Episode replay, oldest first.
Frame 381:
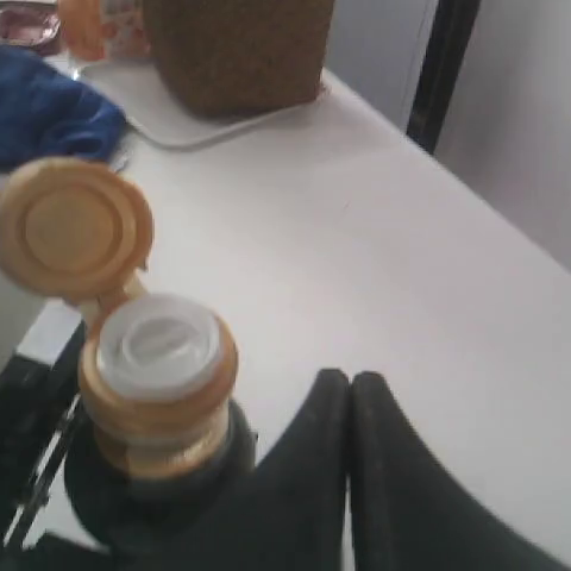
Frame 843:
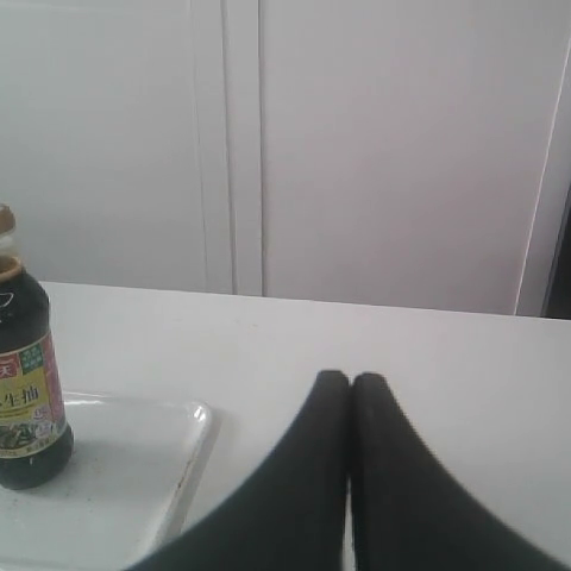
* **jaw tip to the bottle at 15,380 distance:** 15.9 inches.
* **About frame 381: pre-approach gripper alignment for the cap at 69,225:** 2.9 inches to the left / 1.0 inches up.
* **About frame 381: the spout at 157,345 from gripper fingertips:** 2.5 inches.
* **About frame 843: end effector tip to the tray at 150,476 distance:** 17.3 inches.
